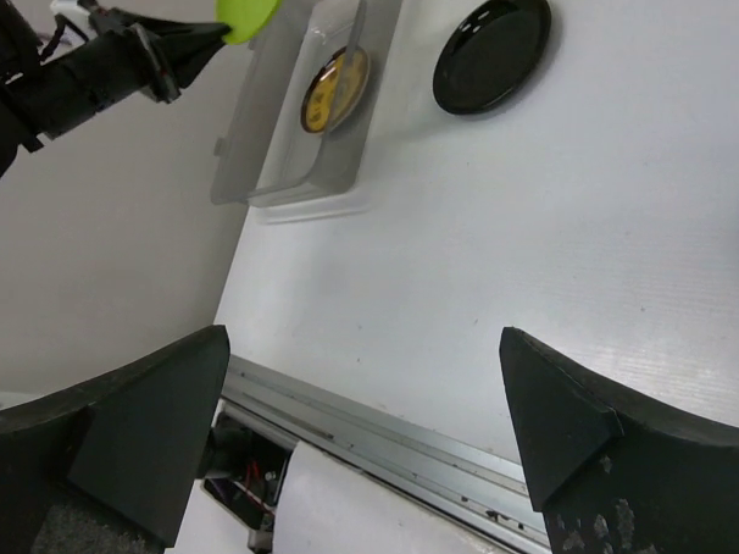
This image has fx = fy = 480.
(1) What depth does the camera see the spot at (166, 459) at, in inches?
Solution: 4.3in.
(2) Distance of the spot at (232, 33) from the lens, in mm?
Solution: 495mm.
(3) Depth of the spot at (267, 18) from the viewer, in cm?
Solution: 44.7cm.
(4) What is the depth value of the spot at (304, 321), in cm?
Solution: 65.4cm.
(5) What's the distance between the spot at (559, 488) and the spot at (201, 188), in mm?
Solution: 887mm.
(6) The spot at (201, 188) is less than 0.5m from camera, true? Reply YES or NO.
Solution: NO.
